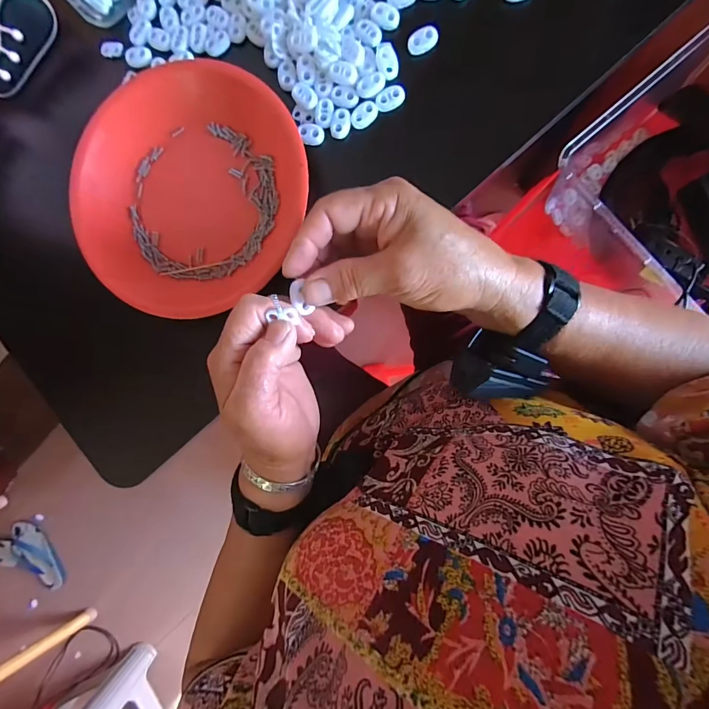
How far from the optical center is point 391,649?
0.174 m

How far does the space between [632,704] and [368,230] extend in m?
0.223

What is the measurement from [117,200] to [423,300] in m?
0.283

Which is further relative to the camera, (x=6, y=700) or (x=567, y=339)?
(x=6, y=700)

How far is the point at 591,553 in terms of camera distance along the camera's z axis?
15.9 centimetres

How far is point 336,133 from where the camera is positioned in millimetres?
303

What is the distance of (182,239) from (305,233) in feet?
0.543

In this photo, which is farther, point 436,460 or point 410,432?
point 410,432

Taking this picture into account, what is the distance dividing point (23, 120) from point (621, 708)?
0.579 metres

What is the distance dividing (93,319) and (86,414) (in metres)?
0.111

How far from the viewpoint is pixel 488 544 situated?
0.613 ft

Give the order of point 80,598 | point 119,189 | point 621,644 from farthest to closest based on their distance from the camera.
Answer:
point 80,598, point 119,189, point 621,644

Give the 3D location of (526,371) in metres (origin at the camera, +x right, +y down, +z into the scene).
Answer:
(0.115, 0.011, 0.257)

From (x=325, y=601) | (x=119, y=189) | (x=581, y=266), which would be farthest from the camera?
(x=581, y=266)

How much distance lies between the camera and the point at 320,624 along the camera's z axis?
0.197 m

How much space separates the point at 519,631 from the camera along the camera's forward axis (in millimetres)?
157

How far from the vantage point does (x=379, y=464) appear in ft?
0.888

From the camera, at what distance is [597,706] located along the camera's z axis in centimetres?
13.0

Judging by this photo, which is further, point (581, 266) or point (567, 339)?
point (581, 266)

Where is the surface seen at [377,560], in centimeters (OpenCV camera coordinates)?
(1.3, 11.1, 20.8)

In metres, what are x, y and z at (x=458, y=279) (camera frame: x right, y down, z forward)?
(0.058, -0.042, 0.213)

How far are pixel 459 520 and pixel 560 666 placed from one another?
70 millimetres

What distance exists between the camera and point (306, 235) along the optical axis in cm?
21.7
